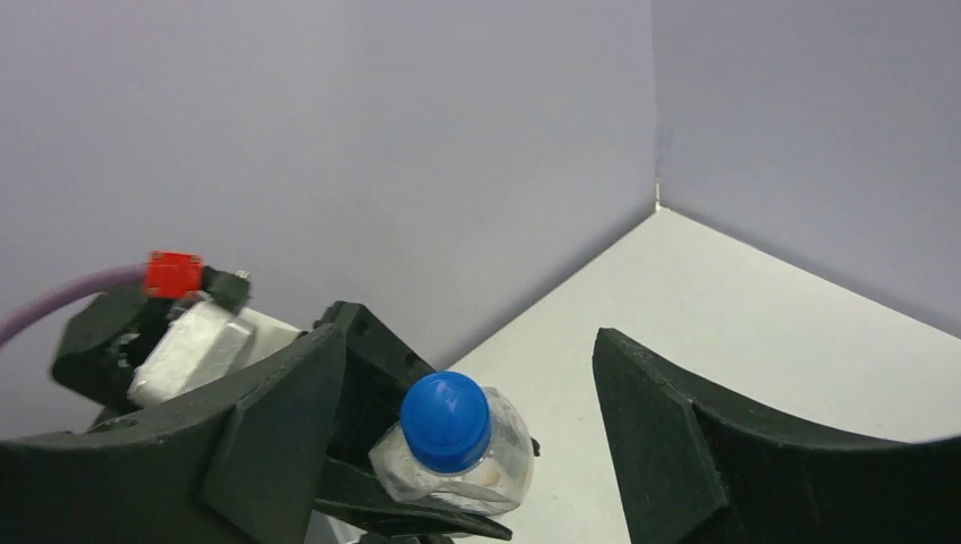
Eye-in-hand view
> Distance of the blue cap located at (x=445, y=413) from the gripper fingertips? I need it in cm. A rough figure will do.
The distance separating the blue cap located at (x=445, y=413) from the fingertips is 3 cm.
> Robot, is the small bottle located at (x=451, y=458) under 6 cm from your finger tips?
Yep
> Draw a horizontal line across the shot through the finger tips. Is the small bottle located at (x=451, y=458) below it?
Yep.
